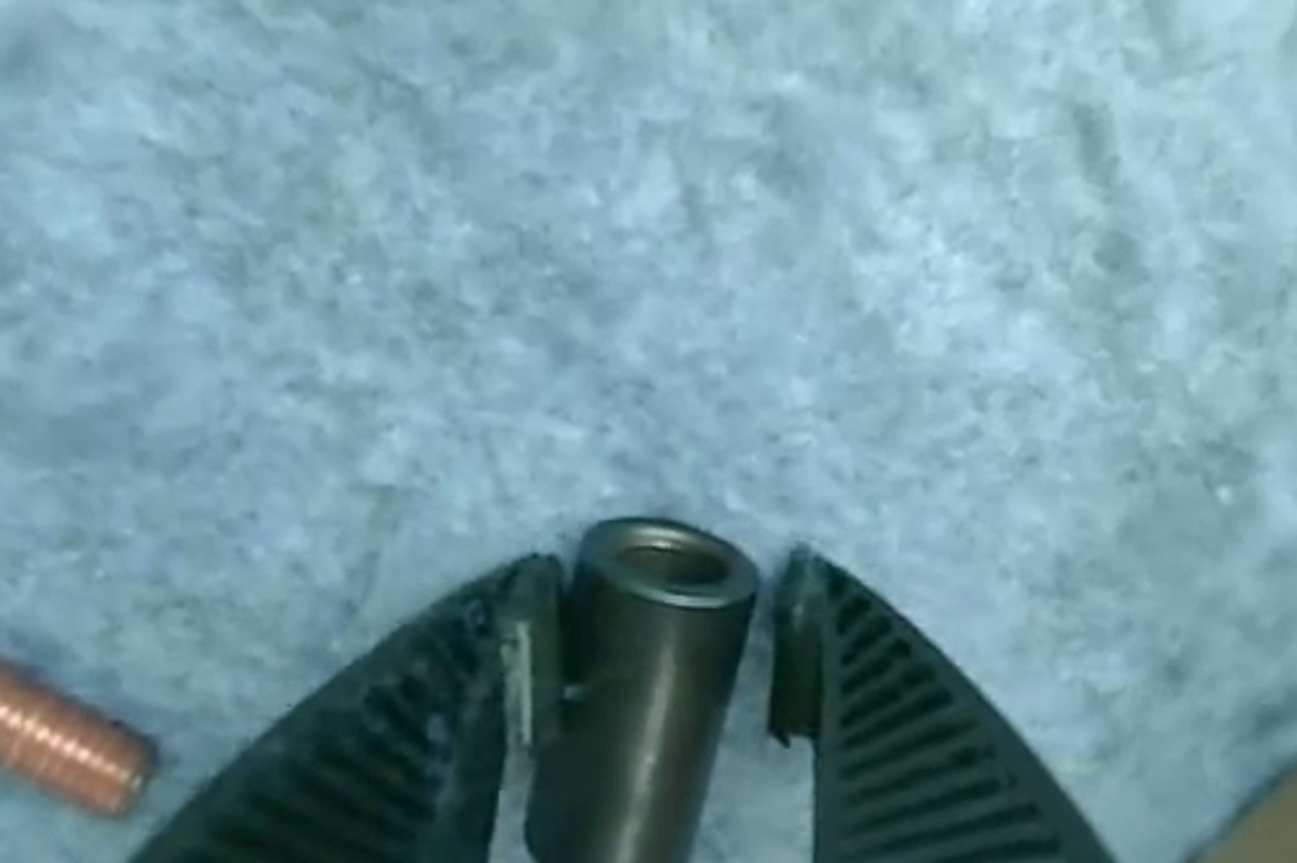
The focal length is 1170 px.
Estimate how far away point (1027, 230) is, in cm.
11.1
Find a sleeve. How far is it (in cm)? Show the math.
Location: (630, 749)
Edges: (563, 690), (724, 730)
Size in the image = √((724 − 563)² + (730 − 690)²) = 166 px
Real size ≈ 1.6 cm
Distance = focal length × real size ÷ size in the image = 1170 × 1.6 ÷ 166 = 11.3 cm
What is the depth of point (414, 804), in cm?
9.0
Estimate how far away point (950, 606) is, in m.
0.122
